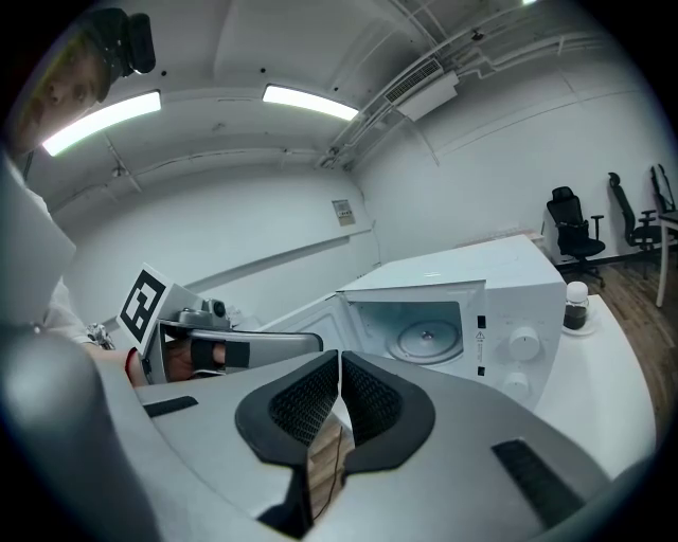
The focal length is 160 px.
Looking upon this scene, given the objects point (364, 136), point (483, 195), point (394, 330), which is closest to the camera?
point (394, 330)

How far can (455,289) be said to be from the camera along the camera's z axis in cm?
19.8

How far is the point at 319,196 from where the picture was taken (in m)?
2.99

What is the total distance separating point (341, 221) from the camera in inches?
126.04

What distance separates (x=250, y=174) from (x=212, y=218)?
1009 millimetres

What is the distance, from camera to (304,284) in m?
2.62

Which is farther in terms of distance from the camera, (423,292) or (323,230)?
(323,230)

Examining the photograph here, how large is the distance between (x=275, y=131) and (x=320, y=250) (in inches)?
86.61

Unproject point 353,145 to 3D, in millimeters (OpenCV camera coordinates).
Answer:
(259, -2525, 2759)

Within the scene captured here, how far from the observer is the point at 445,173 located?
2.17m

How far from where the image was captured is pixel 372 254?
3627 mm

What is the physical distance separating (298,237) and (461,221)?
274.8 centimetres

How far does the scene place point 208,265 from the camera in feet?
5.89

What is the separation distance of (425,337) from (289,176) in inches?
126.48

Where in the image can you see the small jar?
[574,308]

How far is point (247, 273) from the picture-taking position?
6.969 feet

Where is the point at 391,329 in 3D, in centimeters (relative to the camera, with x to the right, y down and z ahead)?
(17.0, 19.8, 50.4)

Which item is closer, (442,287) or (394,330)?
(442,287)
